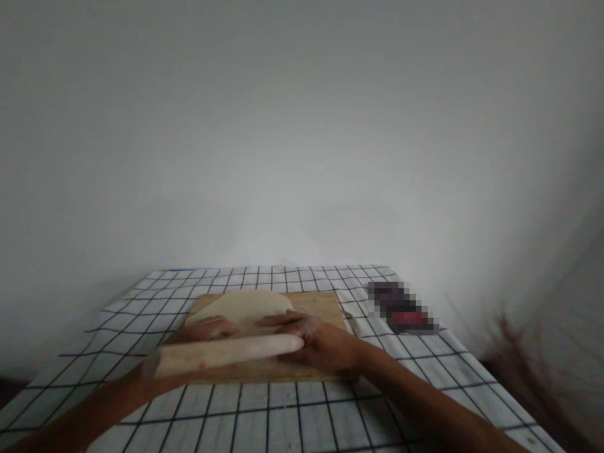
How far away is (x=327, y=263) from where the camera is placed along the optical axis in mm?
612

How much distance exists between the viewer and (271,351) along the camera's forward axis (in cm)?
22.7

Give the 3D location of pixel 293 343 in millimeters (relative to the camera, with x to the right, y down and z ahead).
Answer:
(-11, 202, 257)

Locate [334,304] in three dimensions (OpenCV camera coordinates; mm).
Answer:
(69, 220, 422)

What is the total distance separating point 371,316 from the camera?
0.406 m

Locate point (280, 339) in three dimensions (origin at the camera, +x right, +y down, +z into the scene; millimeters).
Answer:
(-28, 187, 246)

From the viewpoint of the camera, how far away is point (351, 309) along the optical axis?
422 millimetres

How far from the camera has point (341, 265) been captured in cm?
60.5

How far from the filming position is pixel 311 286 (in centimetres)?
49.8

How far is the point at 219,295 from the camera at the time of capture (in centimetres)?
45.0

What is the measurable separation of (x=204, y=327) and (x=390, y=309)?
37.1 centimetres

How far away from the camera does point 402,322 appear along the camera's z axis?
0.397 metres

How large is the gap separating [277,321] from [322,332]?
0.259ft

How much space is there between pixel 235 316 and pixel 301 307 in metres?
0.130

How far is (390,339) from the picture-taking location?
0.353 meters
